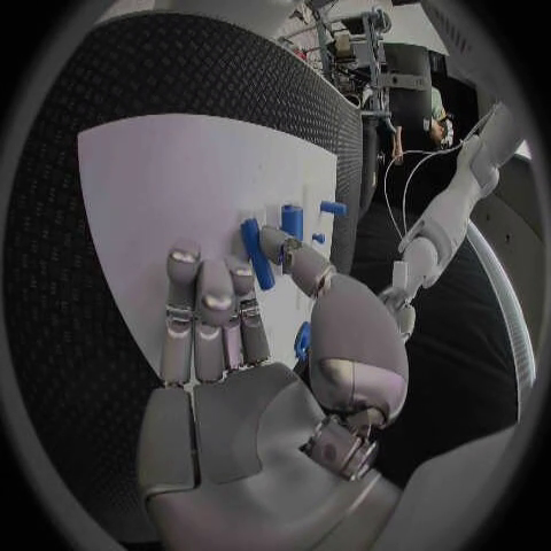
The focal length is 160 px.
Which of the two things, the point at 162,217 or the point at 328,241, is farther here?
the point at 328,241

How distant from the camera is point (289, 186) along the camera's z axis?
0.591 feet

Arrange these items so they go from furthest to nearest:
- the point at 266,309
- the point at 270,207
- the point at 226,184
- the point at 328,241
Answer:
the point at 328,241, the point at 266,309, the point at 270,207, the point at 226,184

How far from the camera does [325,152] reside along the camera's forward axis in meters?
0.238

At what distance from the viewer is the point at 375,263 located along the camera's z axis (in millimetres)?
1291

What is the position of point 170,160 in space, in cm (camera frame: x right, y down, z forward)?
(-6.8, -6.1, 7.8)

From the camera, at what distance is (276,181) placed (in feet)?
0.523

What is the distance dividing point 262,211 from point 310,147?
0.128m

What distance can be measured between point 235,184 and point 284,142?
3.22 inches

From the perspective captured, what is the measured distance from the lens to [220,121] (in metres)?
0.095

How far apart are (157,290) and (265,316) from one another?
0.139m

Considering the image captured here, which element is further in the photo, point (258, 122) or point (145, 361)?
point (258, 122)

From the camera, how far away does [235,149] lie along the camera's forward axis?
0.371ft

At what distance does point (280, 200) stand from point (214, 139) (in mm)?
95

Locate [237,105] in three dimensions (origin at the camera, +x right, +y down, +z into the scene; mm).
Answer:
(-31, -118, 100)

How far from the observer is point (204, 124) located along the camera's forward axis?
8.7 cm

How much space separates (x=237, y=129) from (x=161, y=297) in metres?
0.126

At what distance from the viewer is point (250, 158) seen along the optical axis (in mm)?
127

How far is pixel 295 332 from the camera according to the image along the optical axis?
30.4 cm

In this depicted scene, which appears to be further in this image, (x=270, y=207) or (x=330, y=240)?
(x=330, y=240)

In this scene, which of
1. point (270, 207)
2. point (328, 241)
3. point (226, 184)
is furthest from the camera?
point (328, 241)

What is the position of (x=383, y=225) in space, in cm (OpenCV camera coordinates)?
(143.9, -50.4, 164.3)

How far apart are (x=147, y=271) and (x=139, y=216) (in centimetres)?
3.0
